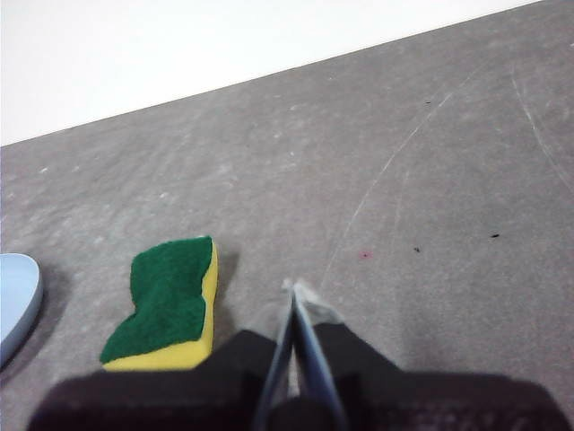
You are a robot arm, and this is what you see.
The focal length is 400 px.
Input: Of the two, the cloth near (168, 303) and the point at (362, 385), which one is farther back? Use a full sentence.
Output: Between the cloth near (168, 303) and the point at (362, 385), the one lying at greater depth is the cloth near (168, 303).
Input: Distance between the point at (362, 139) and the cloth near (168, 303) please
Measure in inches. Use a full sentence.
Output: Between the point at (362, 139) and the cloth near (168, 303), the distance is 10.9 inches.
Input: Checking: how far is the point at (362, 139) from my camera right now in inches? Use a full sentence.
Output: Relative to the camera, the point at (362, 139) sits at a depth of 17.5 inches.
Input: Ranking the point at (88, 222) and the point at (273, 271) by distance from the camera, which comes out farther? Use a full sentence.
Output: Comparing how far the point at (88, 222) and the point at (273, 271) are from the camera, the farther is the point at (88, 222).
Input: Of the point at (54, 109) and the point at (502, 164), which one is farther from the camera? Use a full sentence.
Output: Of the two, the point at (502, 164) and the point at (54, 109), the farther is the point at (54, 109).
Input: Along the viewing direction, how far away is the point at (425, 336) in inches? Use a full sentence.
Output: Measured from the camera, the point at (425, 336) is 9.2 inches away.
